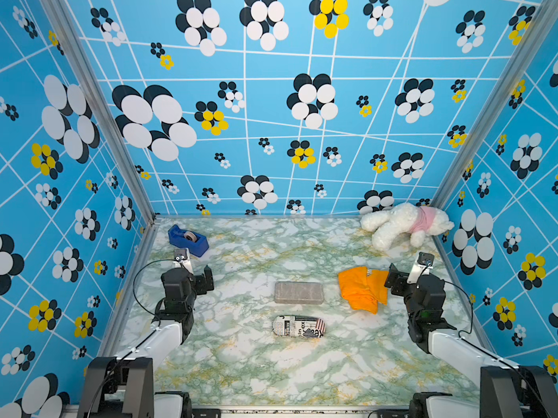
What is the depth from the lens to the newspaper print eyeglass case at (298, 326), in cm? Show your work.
Opposite edges: (272, 324), (323, 328)
True size ≈ 15.6 cm
Apparent size = √((323 - 272)² + (328 - 324)²) = 51 px
Focal length ≈ 290 px
Distance from the camera = focal length × true size / apparent size = 290 × 15.6 / 51 = 88.7 cm
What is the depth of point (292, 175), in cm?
112.7
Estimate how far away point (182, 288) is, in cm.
69.1
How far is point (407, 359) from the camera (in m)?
0.857
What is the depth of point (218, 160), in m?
1.068
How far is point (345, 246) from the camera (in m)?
1.132
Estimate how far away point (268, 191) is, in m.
1.181
